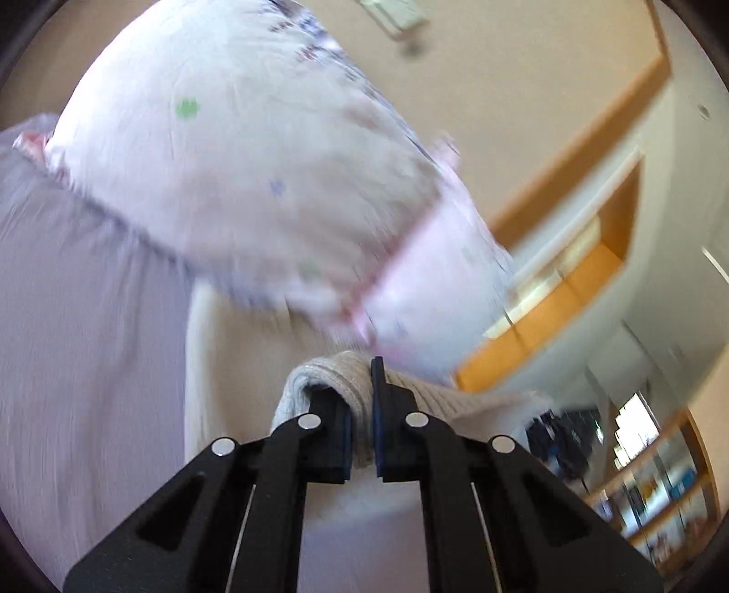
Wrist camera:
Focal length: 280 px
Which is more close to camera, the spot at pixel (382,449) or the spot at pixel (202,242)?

The spot at pixel (382,449).

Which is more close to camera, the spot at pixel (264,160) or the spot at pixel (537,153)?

The spot at pixel (264,160).

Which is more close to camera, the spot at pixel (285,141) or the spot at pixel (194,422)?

The spot at pixel (194,422).

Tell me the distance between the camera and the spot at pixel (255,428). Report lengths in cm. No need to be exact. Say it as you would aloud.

Seventeen centimetres.

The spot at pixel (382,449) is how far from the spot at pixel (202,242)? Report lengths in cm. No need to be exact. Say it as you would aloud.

Twenty-eight centimetres.

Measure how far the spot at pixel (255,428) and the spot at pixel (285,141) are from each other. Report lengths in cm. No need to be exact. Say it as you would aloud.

Twenty-seven centimetres.

